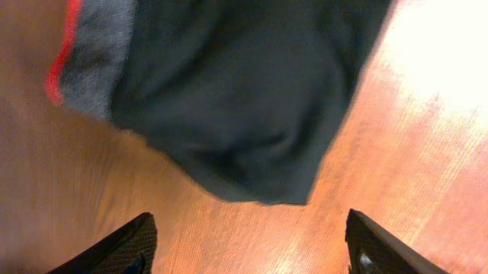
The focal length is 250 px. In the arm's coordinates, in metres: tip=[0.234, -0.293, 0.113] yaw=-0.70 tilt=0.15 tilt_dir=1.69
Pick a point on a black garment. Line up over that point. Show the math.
Black garment: at (234, 90)
Spot straight below the gripper: (256, 144)
Offset right in the picture ~ -0.016 m
Offset up in the picture ~ 0.039 m
Picture right, in the arm's axes = (cos(yaw), sin(yaw)) = (cos(-0.70), sin(-0.70)) = (0.765, -0.644)
Picture up, in the arm's axes = (-sin(yaw), cos(yaw)) = (0.644, 0.765)
Move = offset right * picture right + offset up * picture up = -0.016 * (0.765, -0.644) + 0.039 * (0.644, 0.765) = (0.013, 0.040) m
Target = tip + move = (0.234, -0.293) + (0.013, 0.040) = (0.247, -0.253) m
Length of the move = sqrt(0.013**2 + 0.040**2) = 0.042 m
Lined up already (within 0.02 m)? 0.042 >= 0.02, so no
